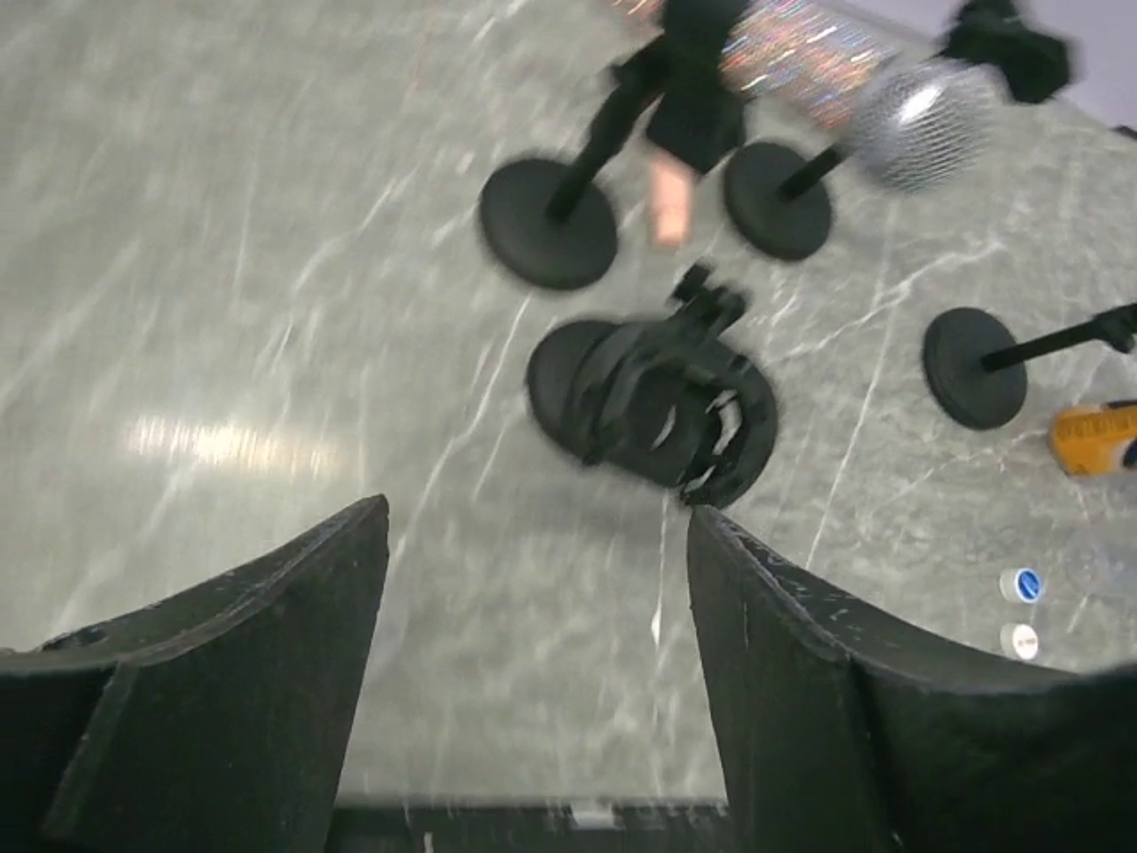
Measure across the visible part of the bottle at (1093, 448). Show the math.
Physical size ≈ 6.2 cm
Opposite edges: (1093, 407), (1093, 475)
Size in the image = 475 − 407 = 68 px
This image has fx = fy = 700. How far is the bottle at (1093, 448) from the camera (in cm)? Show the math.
Depth = focal length × physical size ÷ size in the image = 700 × 6.2 ÷ 68 = 63.8 cm
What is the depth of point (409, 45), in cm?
51.8
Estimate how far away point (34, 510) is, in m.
0.386
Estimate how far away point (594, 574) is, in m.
0.484
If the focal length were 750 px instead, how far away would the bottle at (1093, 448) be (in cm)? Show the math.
Depth = focal length × physical size ÷ size in the image = 750 × 6.2 ÷ 68 = 68.4 cm
